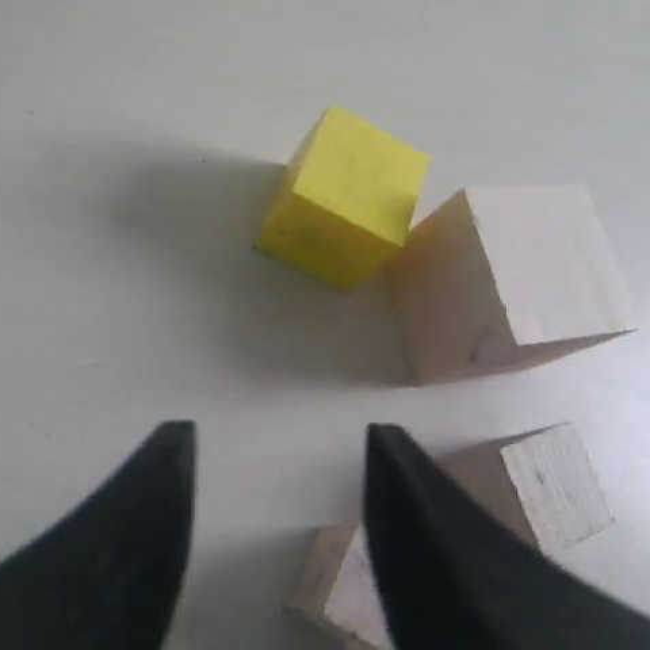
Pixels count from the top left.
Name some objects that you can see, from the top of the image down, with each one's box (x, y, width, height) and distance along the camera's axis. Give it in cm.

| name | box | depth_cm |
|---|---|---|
| yellow cube | [256, 106, 173, 182] | 31.6 |
| wooden block | [387, 186, 247, 197] | 30.5 |
| wooden block | [287, 424, 326, 226] | 30.8 |

